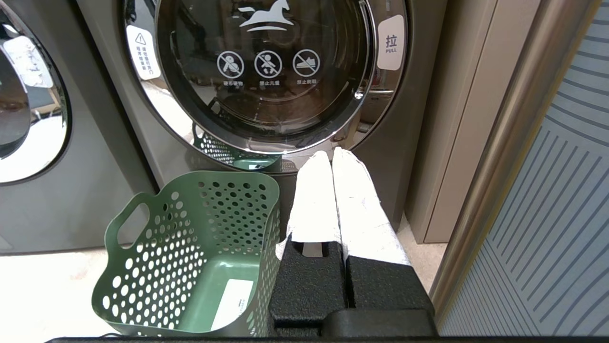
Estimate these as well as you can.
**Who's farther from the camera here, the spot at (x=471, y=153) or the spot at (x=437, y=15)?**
spot at (x=471, y=153)

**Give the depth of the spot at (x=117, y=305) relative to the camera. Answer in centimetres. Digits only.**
56.4

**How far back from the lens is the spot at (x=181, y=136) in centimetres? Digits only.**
69.4

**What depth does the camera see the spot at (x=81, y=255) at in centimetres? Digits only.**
94.4

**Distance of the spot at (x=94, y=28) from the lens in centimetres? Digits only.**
58.5

